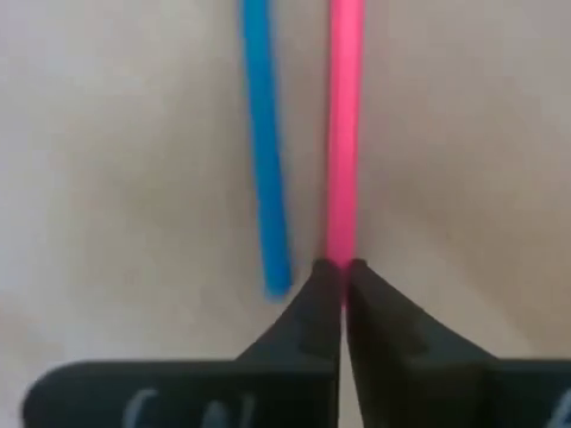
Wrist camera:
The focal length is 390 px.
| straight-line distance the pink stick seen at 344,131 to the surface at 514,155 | 4.7 cm |
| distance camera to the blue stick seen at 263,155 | 9.1 cm |
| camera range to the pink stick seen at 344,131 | 9.1 cm |
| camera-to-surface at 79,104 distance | 8.6 cm |
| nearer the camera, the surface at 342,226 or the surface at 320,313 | the surface at 320,313 |
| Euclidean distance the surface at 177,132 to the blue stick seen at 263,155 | 2.0 cm |
